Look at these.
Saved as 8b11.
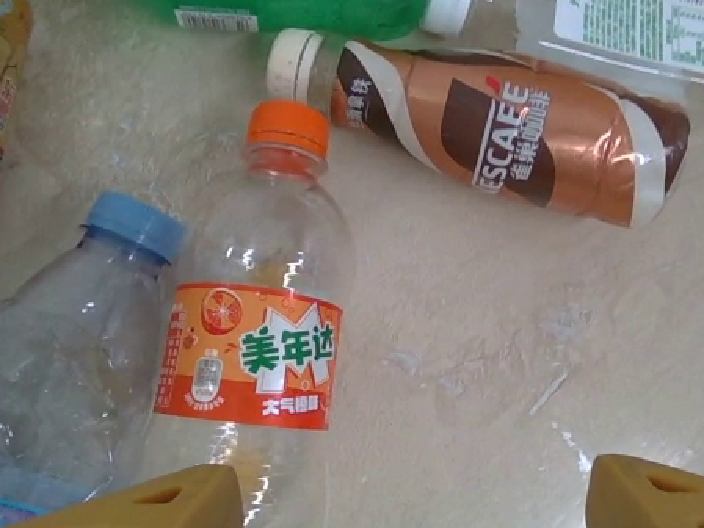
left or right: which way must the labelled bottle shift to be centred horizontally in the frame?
Right.
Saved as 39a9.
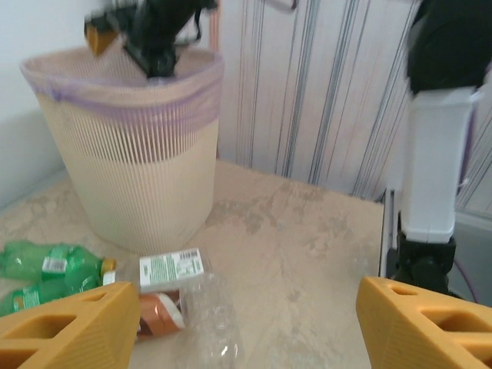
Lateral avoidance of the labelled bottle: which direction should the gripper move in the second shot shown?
Right.
